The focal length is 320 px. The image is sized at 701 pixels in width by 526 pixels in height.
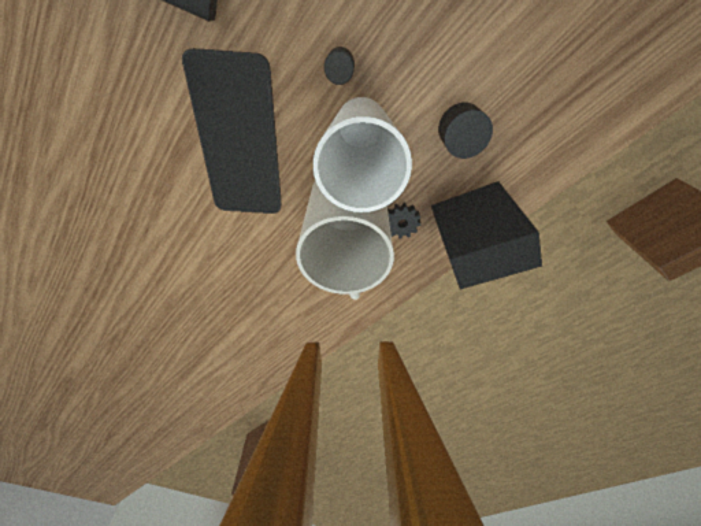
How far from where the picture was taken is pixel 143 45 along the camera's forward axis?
0.854 feet

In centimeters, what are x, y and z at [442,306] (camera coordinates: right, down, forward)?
(49.2, 22.9, 171.1)

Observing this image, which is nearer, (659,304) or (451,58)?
(451,58)

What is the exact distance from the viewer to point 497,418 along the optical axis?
2460 millimetres

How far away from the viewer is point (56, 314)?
0.47 m

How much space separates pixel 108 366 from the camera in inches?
21.56

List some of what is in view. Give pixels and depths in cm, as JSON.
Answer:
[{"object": "mug", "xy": [344, 247], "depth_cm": 33.7}, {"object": "gear", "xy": [407, 215], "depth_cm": 34.0}, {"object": "cup", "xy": [362, 158], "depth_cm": 28.9}, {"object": "cap", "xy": [464, 130], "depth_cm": 26.8}, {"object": "cylinder", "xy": [340, 66], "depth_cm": 24.3}, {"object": "box", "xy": [486, 236], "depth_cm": 27.3}]

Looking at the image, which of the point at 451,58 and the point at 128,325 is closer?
the point at 451,58

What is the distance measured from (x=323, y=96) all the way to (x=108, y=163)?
0.23 metres

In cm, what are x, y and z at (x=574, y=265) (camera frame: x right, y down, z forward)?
(105.8, 1.0, 152.1)

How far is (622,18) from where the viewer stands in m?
0.24

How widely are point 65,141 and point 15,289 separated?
0.27 metres

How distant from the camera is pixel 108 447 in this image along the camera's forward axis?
758mm

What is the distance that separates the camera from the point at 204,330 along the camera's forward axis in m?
0.48

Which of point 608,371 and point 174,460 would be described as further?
point 608,371

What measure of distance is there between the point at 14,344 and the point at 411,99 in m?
0.69

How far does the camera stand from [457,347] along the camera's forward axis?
6.321ft

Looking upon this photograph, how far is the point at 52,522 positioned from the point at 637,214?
2.25 meters
